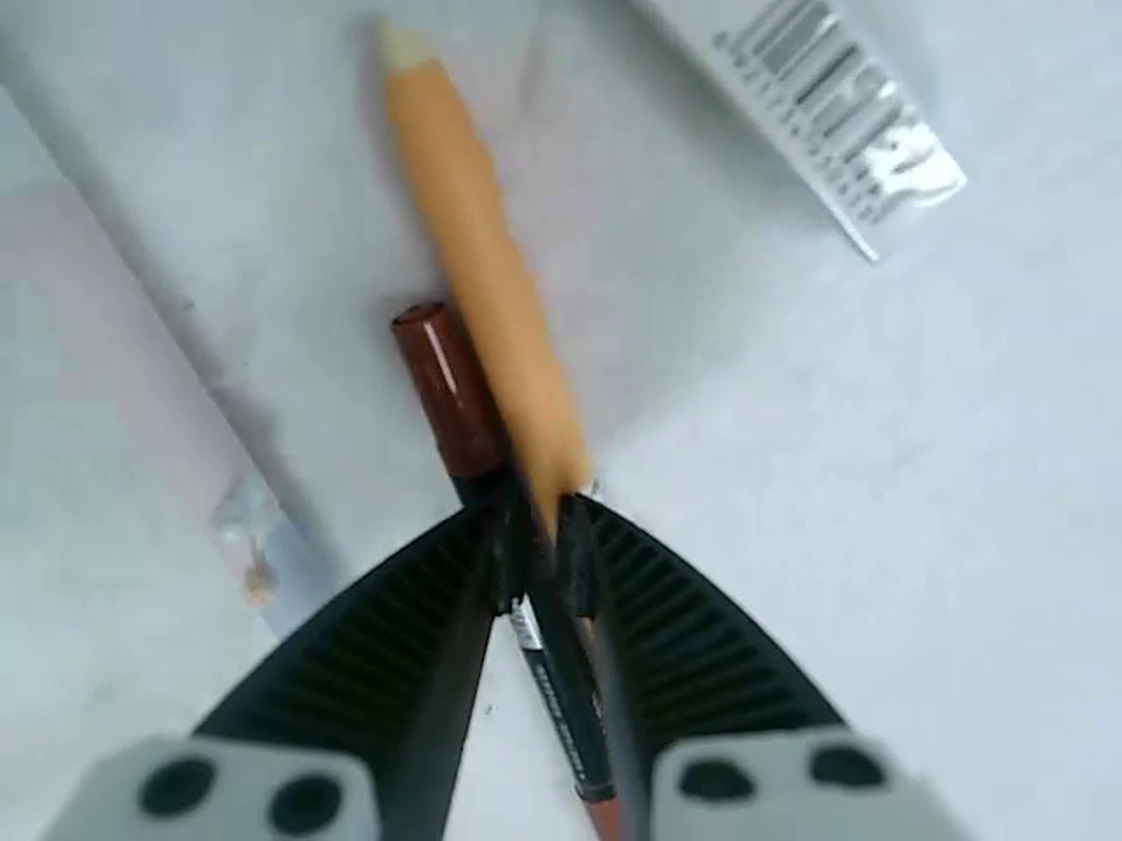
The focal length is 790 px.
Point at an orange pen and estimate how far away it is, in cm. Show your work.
Location: (481, 247)
Opposite edges: (449, 289), (523, 260)
Span in the image = √((523 - 449)² + (289 - 260)²) = 79 px
True span ≈ 1.2 cm
Distance = focal length × true span / span in the image = 790 × 1.2 / 79 = 12.0 cm
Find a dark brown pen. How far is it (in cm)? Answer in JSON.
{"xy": [449, 388], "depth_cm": 12.7}
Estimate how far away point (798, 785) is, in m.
0.08
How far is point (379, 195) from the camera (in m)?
0.13
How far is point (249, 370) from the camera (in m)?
0.14
